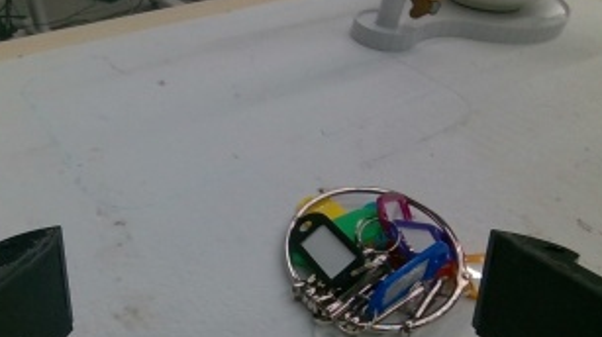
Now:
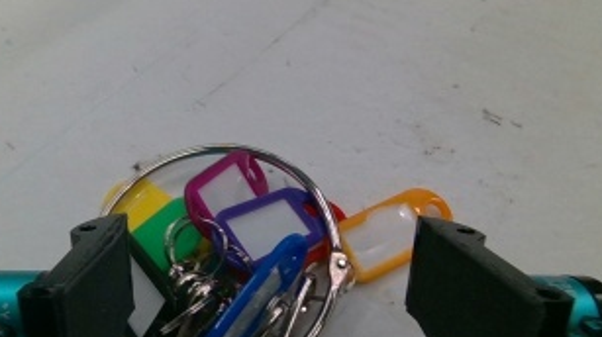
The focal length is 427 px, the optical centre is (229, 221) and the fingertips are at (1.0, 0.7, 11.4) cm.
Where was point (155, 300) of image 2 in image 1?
[347, 257]
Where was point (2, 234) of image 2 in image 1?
[228, 205]
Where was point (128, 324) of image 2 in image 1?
[322, 270]
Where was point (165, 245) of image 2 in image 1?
[356, 231]
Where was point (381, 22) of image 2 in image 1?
[504, 145]
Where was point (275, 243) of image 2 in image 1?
[428, 245]
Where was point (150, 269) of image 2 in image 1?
[344, 240]
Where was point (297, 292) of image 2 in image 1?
[432, 285]
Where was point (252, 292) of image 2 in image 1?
[411, 268]
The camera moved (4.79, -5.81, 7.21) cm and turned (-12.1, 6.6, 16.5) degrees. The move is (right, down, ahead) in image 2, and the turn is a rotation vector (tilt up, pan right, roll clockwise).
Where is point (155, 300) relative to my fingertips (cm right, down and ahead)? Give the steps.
Match in image 1: (347, 257)
Lens distortion: small
Corrected for the turn = (347, 257) rotated by (12.1, -6.6, -16.5) degrees = (289, 140)
Disparity in y = 140 − 300 = -160 px
Pixels from centre = 140 − 221 = -81 px
Depth = (focal length × move down − pixels from centre × move ahead) / disparity = (427 × (-5.81) − (-81) × 7.21) / (-160) = (-2480.87 − (-584.01)) / (-160) = -1896.86 / (-160) = 11.9 cm
Right of the camera = (x − centre x) × depth / focal length = (155 − 229) × 11.9 / 427 = -2.1 cm
Down from the camera = (y − centre y) × depth / focal length = (300 − 221) × 11.9 / 427 = 2.2 cm
From the fingertips = (right, down, depth) − fingertips = (-2.1, 2.2, 11.9) − (1.0, 0.7, 11.4) = (-3.1, 1.5, 0.5) cm
Would the fingertips close on that exact spot? maybe
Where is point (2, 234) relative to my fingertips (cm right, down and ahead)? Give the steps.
Match in image 1: (228, 205)
Lens distortion: small
Corrected for the turn = (228, 205) rotated by (12.1, -6.6, -16.5) degrees = (160, 122)
Disparity in x = 160 − 2 = 158 px
Pixels from centre = 160 − 229 = -69 px
Depth = (focal length × move right − pixels from centre × move ahead) / disparity = (427 × 4.79 − (-69) × 7.21) / 158 = (2045.33 − (-497.49)) / 158 = 2542.82 / 158 = 16.1 cm
Right of the camera = (x − centre x) × depth / focal length = (2 − 229) × 16.1 / 427 = -8.6 cm
Down from the camera = (y − centre y) × depth / focal length = (234 − 221) × 16.1 / 427 = 0.5 cm
From the fingertips = (right, down, depth) − fingertips = (-8.6, 0.5, 16.1) − (1.0, 0.7, 11.4) = (-9.6, -0.2, 4.7) cm
Would the fingertips close on that exact spot? no
